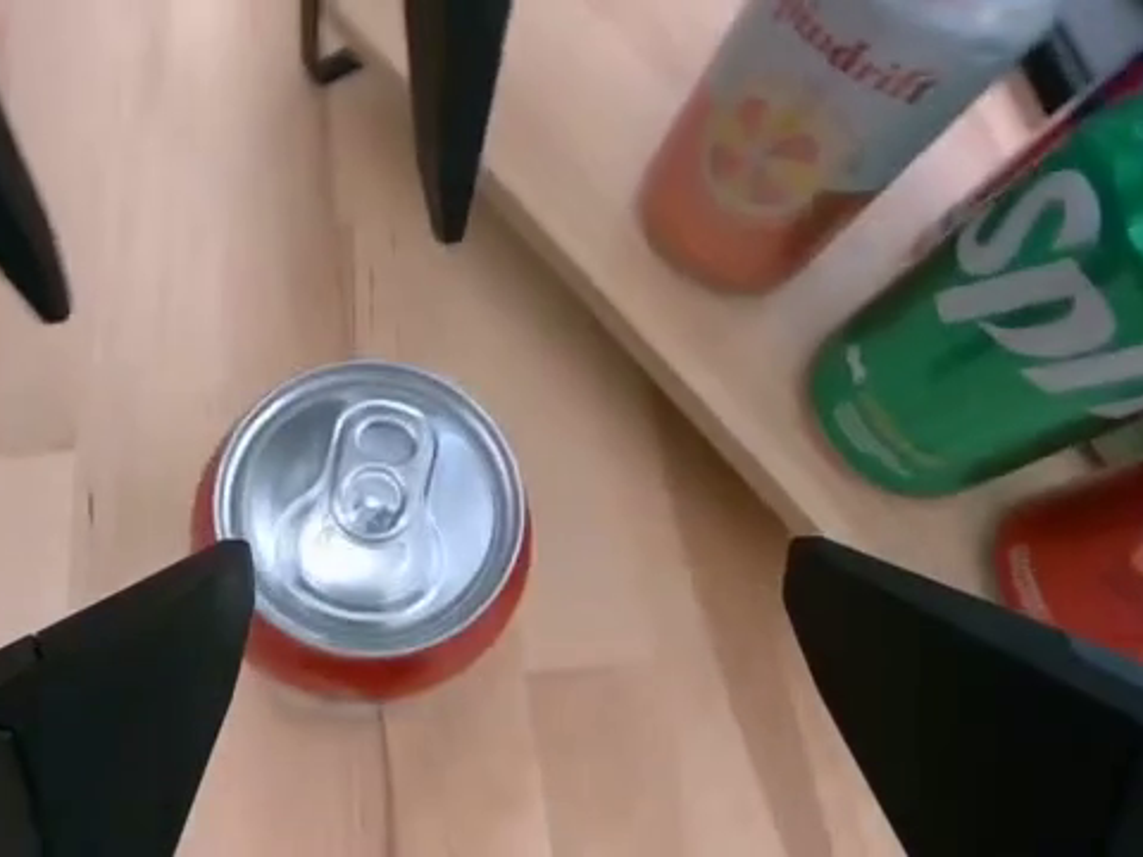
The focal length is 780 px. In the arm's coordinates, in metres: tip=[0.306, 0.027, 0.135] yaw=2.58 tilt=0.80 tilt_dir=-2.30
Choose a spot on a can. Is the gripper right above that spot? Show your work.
Can: at (367, 529)
Where the gripper would land: (491, 603)
Error right in the image ~ -0.021 m
Error up in the image ~ 0.011 m
Image right, in the arm's axes = (cos(yaw), sin(yaw)) = (cos(2.58), sin(2.58)) = (-0.846, 0.533)
Image up, in the arm's axes = (-sin(yaw), cos(yaw)) = (-0.533, -0.846)
Move = error right * image right + error up * image up = -0.021 * (-0.846, 0.533) + 0.011 * (-0.533, -0.846) = (0.012, -0.020) m
Target = tip + move = (0.306, 0.027) + (0.012, -0.020) = (0.318, 0.007) m
Distance to move = sqrt(0.012**2 + (-0.020)**2) = 0.023 m
Lined up (within 0.02 m)? 0.023 >= 0.02, so no
